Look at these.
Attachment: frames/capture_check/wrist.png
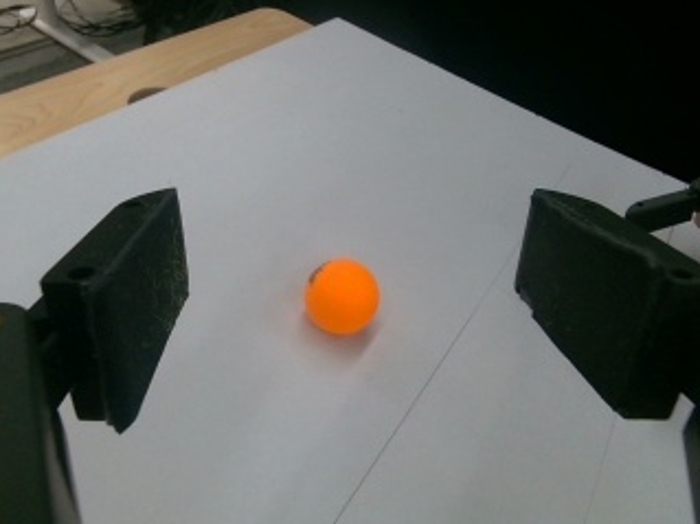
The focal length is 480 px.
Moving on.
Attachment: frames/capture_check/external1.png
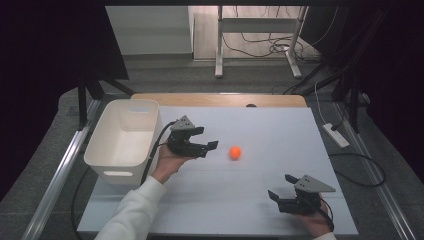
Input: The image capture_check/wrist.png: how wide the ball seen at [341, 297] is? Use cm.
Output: ~4.0 centimetres
